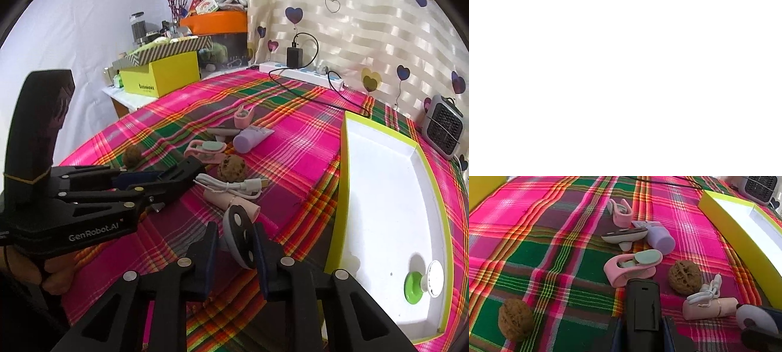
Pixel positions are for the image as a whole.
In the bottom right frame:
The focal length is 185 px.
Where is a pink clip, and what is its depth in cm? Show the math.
Position in the image: (630, 270)
Edge pixels: (606, 275), (663, 257)
Size in the image = √((663 - 606)² + (275 - 257)²) = 60 px
True size ≈ 5.0 cm
Distance from the camera = focal length · true size / size in the image = 185 · 5.0 / 60 = 15.4 cm
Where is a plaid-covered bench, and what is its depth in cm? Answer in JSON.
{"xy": [527, 257], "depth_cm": 15.5}
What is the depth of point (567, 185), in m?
0.271
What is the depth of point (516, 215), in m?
0.197
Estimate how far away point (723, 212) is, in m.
0.237
